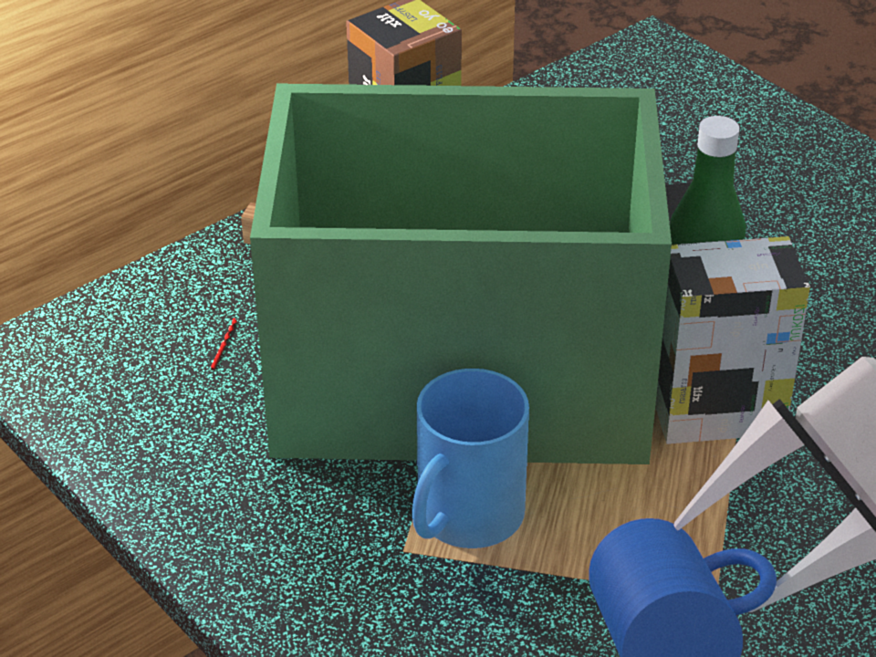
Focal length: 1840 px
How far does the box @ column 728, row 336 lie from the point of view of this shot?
Around 1.40 metres.
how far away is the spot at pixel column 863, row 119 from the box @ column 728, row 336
Straight line: 2.04 metres.
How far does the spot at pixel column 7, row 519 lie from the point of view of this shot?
I'd estimate 2.05 metres.
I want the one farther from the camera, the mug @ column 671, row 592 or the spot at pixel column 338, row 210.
The spot at pixel column 338, row 210 sits farther back.
